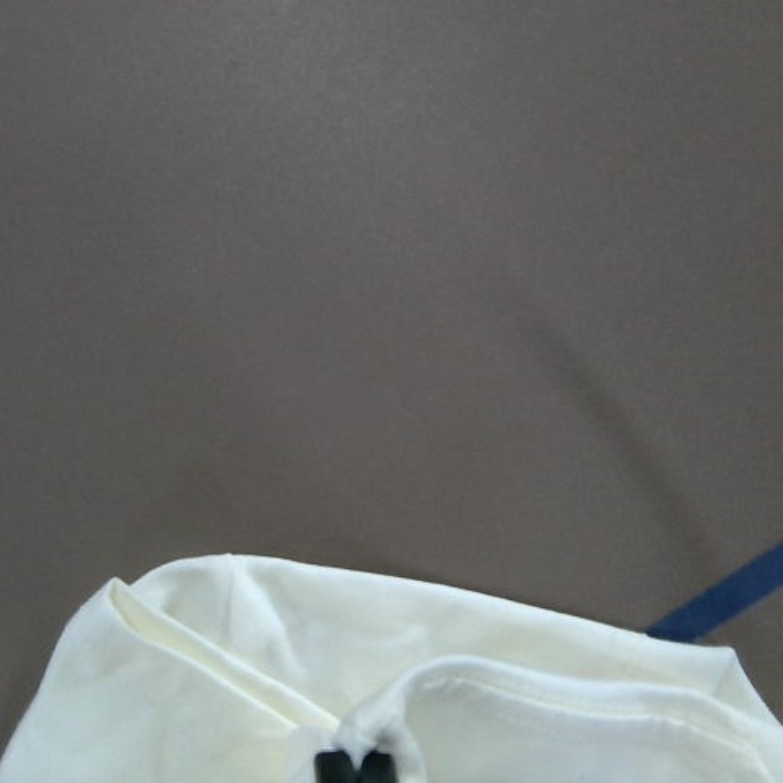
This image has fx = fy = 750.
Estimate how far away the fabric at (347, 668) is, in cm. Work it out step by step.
Real size ~ 18.9 cm
Opposite edges: (48, 668), (741, 668)
Size in pixels = 741 - 48 = 693 px
Depth = focal length * real size / size in pixels = 750 * 18.9 / 693 = 20.5 cm
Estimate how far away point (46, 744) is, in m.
0.215
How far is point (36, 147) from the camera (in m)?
0.233
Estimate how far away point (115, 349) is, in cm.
22.8
